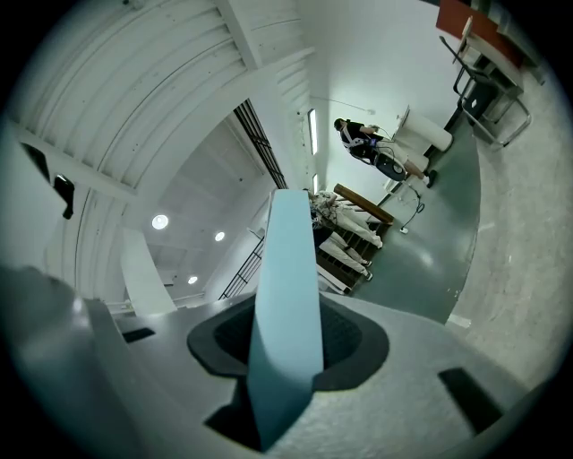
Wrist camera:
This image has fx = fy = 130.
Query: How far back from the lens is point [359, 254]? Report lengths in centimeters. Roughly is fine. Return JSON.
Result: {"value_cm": 234}
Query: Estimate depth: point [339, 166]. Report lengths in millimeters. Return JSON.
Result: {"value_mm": 3565}
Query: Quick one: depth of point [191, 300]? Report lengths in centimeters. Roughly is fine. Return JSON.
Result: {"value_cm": 599}
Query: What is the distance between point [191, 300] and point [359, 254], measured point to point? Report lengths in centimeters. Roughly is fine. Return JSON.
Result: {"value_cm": 851}
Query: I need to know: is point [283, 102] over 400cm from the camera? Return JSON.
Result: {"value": false}
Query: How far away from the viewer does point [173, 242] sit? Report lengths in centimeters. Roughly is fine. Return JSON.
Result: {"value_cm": 481}
